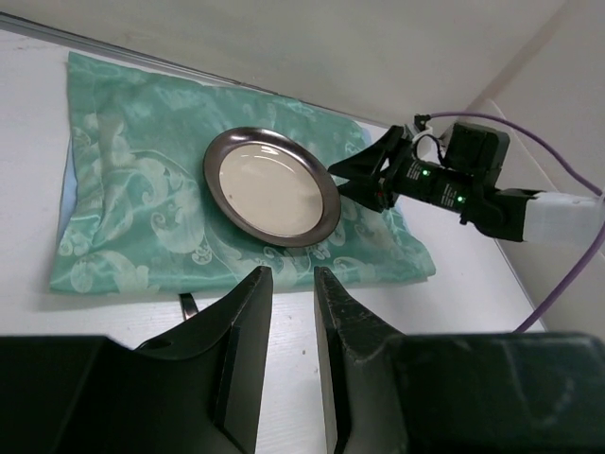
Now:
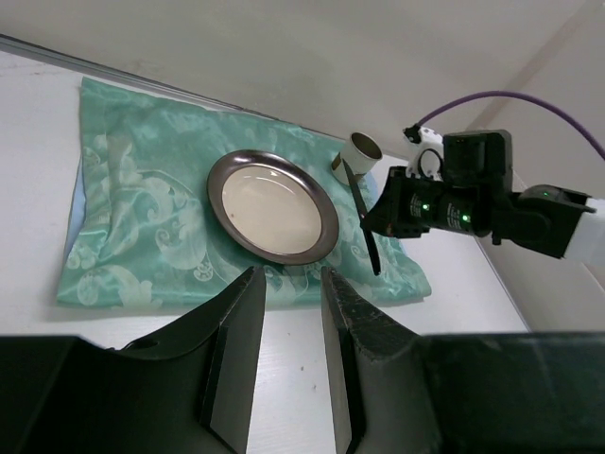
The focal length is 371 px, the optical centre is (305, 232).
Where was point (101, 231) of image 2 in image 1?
[94, 216]
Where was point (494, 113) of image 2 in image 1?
[503, 83]
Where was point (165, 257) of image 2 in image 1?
[162, 241]
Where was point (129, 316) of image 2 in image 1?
[125, 303]
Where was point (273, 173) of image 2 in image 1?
[273, 151]
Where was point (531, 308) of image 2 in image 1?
[537, 286]
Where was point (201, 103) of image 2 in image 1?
[196, 78]
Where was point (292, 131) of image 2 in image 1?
[292, 107]
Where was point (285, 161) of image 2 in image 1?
[284, 138]
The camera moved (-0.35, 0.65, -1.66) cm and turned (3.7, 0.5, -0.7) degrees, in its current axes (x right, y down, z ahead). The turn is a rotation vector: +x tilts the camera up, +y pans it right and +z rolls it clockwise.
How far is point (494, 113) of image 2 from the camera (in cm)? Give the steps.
Match in image 1: (503, 83)
Lens distortion: small
Corrected for the turn = (503, 83) rotated by (-3.7, -0.5, 0.7) degrees = (496, 113)
Parallax in x = 496 - 494 = 2 px, too small to triangulate
Depth by eye: about 95.0 cm
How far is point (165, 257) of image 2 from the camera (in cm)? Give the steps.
Match in image 1: (162, 241)
Lens distortion: small
Corrected for the turn = (162, 241) rotated by (-3.7, -0.5, 0.7) degrees = (158, 263)
Parallax in x = 158 - 165 = -7 px, too small to triangulate
Depth by eye: about 44.4 cm
